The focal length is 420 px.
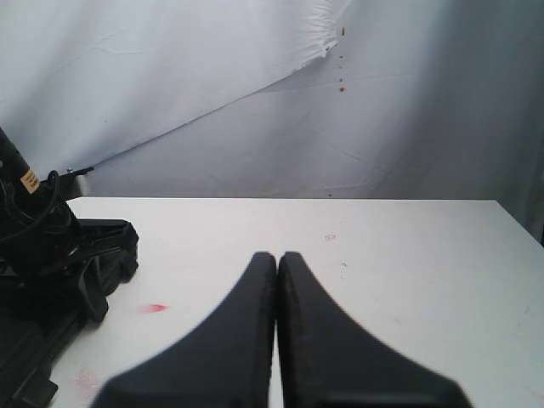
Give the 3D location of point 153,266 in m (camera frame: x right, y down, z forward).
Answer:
(-0.150, 0.102, 0.536)

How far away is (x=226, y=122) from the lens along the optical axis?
3.190ft

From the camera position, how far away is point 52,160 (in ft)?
3.348

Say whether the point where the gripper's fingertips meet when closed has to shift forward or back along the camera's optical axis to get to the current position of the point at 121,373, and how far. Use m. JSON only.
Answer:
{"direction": "forward", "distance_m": 0.257}

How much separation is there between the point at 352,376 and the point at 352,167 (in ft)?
3.200

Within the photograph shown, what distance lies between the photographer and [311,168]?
1.020m

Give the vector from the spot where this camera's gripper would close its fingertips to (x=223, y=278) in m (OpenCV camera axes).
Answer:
(-0.060, 0.078, 0.390)

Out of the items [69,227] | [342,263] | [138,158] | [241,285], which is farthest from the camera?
[138,158]

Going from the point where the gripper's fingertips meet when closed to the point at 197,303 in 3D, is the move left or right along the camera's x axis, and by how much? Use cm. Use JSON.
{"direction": "left", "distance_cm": 8.3}

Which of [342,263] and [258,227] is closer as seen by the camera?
[342,263]

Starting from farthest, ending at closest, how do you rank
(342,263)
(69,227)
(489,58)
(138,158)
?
(138,158) → (489,58) → (342,263) → (69,227)

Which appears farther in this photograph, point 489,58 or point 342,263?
point 489,58

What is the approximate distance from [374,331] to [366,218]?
25.2 cm

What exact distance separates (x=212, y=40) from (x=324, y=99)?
272 millimetres

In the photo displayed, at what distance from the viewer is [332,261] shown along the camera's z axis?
0.540m

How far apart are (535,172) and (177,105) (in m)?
0.838

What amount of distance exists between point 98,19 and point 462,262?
811 millimetres

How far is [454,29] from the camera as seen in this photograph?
865 mm

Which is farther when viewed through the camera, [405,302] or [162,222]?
[162,222]

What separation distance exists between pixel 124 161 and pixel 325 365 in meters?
1.036

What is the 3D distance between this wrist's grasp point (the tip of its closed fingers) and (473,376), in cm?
33.4

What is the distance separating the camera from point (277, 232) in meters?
0.613

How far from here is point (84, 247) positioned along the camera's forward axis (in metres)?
0.420

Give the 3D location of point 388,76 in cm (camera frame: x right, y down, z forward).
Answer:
(25.3, -24.0, 91.3)

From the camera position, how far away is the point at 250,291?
91mm

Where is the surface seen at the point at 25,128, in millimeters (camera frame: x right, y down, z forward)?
(-567, -134, 978)

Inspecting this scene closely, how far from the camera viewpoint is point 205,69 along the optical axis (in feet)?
2.972
